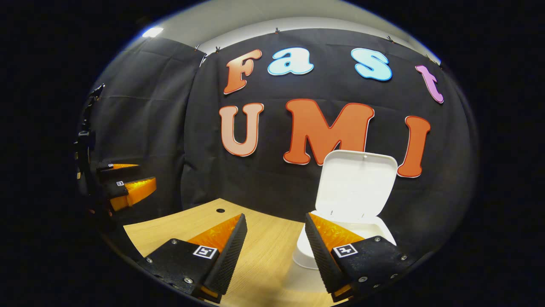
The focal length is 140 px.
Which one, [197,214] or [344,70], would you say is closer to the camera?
[344,70]

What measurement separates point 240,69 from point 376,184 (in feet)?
2.841

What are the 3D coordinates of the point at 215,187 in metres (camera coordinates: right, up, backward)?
(-0.395, -0.234, -0.853)

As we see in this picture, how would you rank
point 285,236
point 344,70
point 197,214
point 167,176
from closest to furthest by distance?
point 344,70, point 285,236, point 197,214, point 167,176

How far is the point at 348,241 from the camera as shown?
76mm

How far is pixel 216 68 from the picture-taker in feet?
2.324

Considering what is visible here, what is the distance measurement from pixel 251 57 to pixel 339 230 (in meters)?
0.881

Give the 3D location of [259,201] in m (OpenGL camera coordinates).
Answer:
(-0.080, -0.277, -0.722)

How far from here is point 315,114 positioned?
19.10 inches

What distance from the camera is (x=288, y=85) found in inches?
20.17

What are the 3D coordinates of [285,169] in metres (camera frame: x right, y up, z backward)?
(0.052, -0.062, -0.602)

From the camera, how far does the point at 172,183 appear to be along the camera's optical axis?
716mm

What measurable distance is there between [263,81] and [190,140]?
58.6 centimetres

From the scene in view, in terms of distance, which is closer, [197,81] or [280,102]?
[280,102]

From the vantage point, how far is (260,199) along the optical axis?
71.2cm

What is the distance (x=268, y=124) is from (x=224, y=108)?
0.329 meters

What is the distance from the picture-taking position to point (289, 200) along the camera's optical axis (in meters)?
0.627

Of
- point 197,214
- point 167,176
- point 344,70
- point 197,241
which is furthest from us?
point 167,176

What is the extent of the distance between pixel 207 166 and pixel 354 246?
89.2cm

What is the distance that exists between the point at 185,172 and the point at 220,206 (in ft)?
1.141

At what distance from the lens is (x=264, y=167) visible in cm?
65.4

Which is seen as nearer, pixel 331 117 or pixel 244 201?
pixel 331 117

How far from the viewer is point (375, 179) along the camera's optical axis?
262 millimetres
